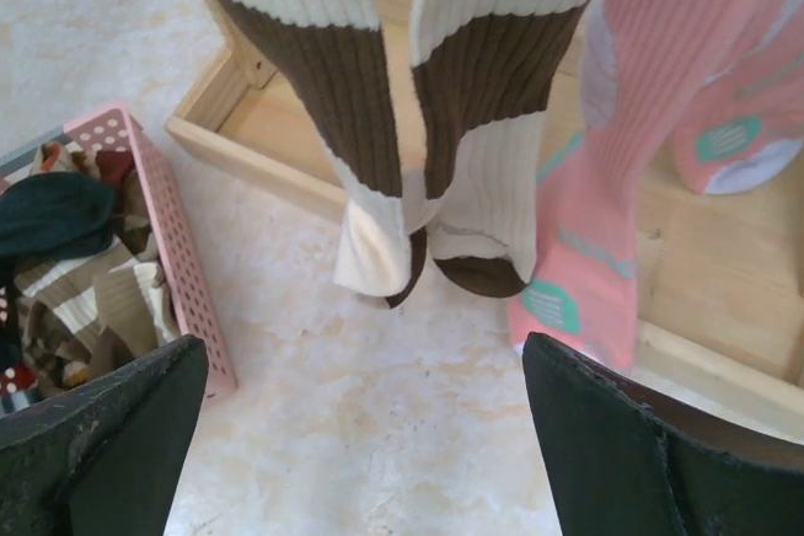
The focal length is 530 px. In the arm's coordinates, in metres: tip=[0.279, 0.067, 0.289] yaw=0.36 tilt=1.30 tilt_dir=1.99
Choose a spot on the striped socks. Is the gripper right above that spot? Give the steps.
Striped socks: pixel (359, 111)
Spot straight below the gripper: (447, 447)
Gap right in the picture ~ 0.001 m
Gap up in the picture ~ 0.072 m
Picture right, in the arm's axes = (cos(yaw), sin(yaw)) = (cos(0.36), sin(0.36)) = (0.936, 0.352)
Picture up, in the arm's axes = (-sin(yaw), cos(yaw)) = (-0.352, 0.936)
Move = gap right * picture right + gap up * picture up = 0.001 * (0.936, 0.352) + 0.072 * (-0.352, 0.936) = (-0.024, 0.068) m
Goal = tip + move = (0.279, 0.067) + (-0.024, 0.068) = (0.255, 0.135) m
Length of the move = sqrt((-0.024)**2 + 0.068**2) = 0.072 m
Lined up (within 0.02 m)? 0.072 >= 0.02, so no
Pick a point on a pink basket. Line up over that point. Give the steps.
Pink basket: pixel (183, 256)
Spot straight below the gripper: (447, 447)
Gap right in the picture ~ -0.216 m
Gap up in the picture ~ 0.157 m
Picture right, in the arm's axes = (cos(yaw), sin(yaw)) = (cos(0.36), sin(0.36)) = (0.936, 0.352)
Picture up, in the arm's axes = (-sin(yaw), cos(yaw)) = (-0.352, 0.936)
Move = gap right * picture right + gap up * picture up = -0.216 * (0.936, 0.352) + 0.157 * (-0.352, 0.936) = (-0.257, 0.071) m
Goal = tip + move = (0.279, 0.067) + (-0.257, 0.071) = (0.022, 0.138) m
Length of the move = sqrt((-0.257)**2 + 0.071**2) = 0.267 m
Already lined up (within 0.02 m)? 0.267 >= 0.02, so no
